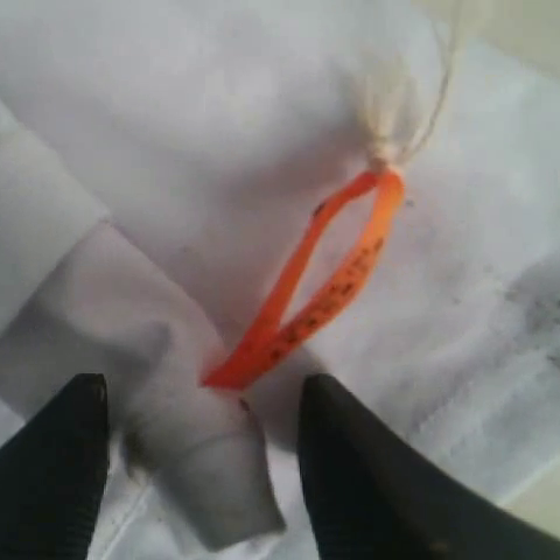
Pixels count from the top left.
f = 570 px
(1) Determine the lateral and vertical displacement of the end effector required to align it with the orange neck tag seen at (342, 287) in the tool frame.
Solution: The gripper should go 2.9 cm to the right and 2.4 cm up.
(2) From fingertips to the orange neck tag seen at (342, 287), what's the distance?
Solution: About 3.9 cm straight-line.
